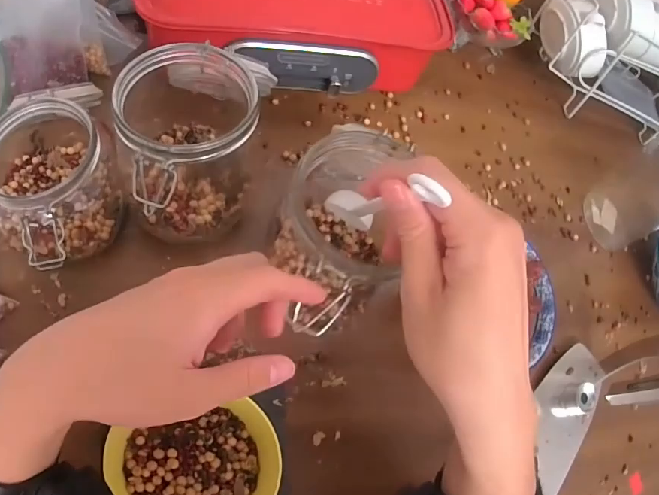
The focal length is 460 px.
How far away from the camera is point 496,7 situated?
0.50 m

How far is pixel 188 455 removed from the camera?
28.4 centimetres

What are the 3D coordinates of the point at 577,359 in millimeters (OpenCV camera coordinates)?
(275, 107, 438)

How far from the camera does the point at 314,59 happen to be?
0.42m

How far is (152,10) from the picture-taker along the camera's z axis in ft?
1.22

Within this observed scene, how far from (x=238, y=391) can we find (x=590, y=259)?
0.47 m

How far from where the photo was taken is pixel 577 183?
0.55m

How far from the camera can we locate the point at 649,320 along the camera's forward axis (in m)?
0.51

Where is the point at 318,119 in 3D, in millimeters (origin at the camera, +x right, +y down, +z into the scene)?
(-7, -135, 477)

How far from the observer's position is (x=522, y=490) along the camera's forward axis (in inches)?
8.60

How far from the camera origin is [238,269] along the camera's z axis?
0.749 feet

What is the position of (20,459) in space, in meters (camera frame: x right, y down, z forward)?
(-0.144, 0.101, 0.167)

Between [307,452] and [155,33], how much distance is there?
0.41 m

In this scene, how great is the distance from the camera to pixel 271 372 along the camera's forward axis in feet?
0.74
